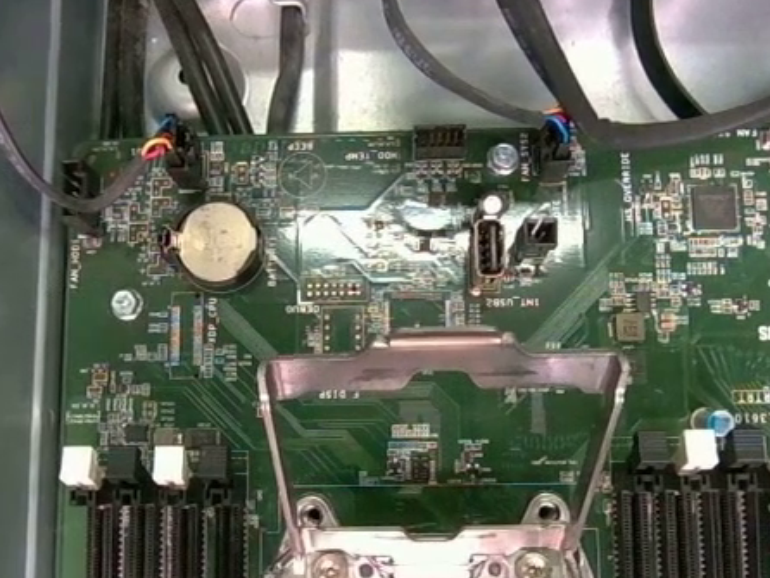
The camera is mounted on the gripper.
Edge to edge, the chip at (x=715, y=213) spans 1 cm.
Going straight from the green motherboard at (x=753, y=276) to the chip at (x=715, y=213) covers 2 cm.
